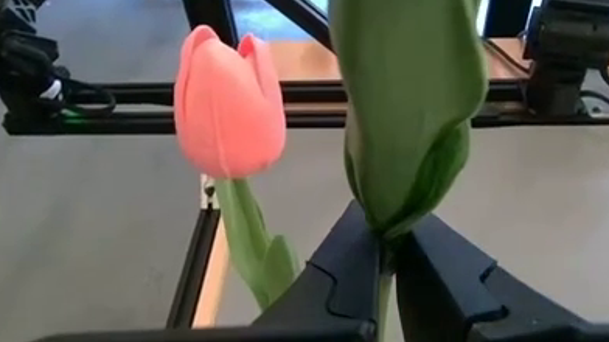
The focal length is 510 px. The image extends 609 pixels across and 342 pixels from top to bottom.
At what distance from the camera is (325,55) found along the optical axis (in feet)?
2.18

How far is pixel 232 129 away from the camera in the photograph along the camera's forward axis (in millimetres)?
157

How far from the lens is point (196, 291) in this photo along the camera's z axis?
464 millimetres

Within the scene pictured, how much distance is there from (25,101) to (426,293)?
625 mm

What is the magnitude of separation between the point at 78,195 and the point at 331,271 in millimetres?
1771

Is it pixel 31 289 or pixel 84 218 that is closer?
pixel 31 289

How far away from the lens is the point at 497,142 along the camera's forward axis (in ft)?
1.73

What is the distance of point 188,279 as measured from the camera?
47.4cm

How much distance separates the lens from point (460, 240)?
0.08 metres

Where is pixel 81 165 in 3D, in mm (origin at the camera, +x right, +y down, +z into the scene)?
(-748, -23, 1774)

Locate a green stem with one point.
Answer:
(384, 308)

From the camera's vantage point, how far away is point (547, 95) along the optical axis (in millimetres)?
516

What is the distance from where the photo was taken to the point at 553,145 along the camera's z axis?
0.52m

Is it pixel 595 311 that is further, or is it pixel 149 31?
pixel 149 31

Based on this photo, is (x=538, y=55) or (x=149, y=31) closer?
(x=538, y=55)

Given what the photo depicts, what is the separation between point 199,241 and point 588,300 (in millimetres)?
351

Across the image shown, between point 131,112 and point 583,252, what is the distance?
0.51 m

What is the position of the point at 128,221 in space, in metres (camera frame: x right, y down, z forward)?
(-0.530, 0.149, 1.595)
